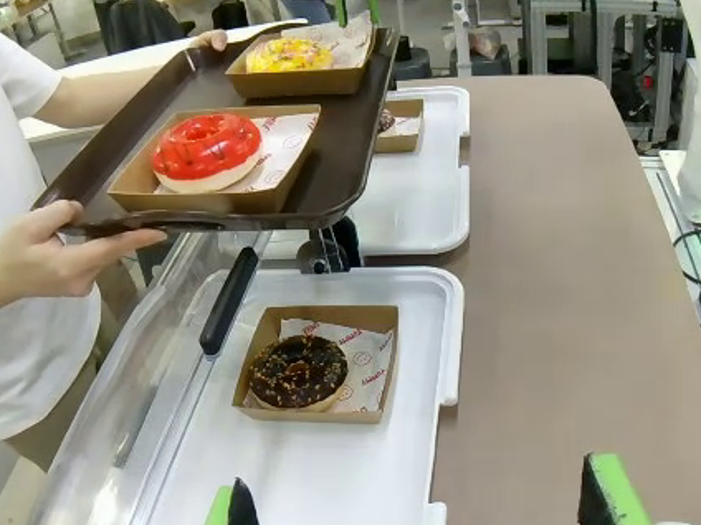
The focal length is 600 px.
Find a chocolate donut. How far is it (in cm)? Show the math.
Location: (301, 373)
Edge pixels: (250, 373), (346, 373)
Apparent size = 346 - 250 = 96 px
True size: about 9.1 cm
Depth = focal length * true size / apparent size = 600 * 9.1 / 96 = 56.9 cm
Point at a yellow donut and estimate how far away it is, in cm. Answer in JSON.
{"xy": [278, 53], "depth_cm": 59.5}
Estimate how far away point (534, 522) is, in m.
0.443
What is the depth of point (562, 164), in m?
0.802
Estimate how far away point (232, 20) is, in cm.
348.6
